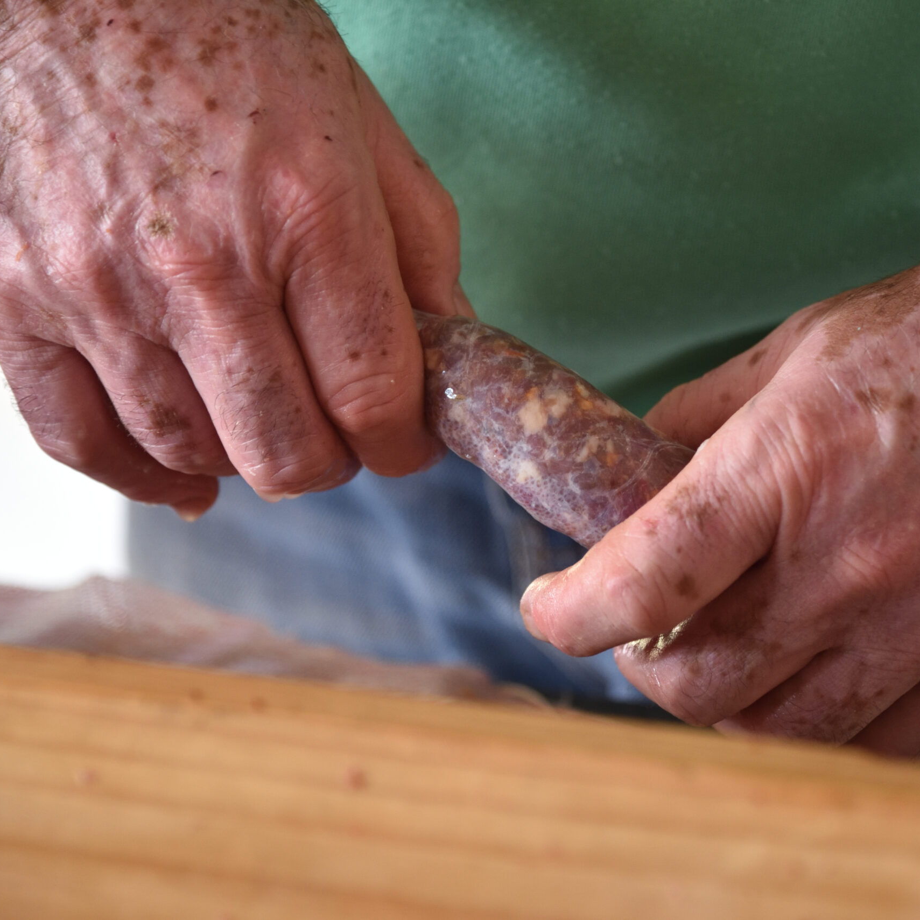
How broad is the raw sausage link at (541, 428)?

2.7 centimeters.

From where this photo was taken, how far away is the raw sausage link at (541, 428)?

22.9 centimeters.

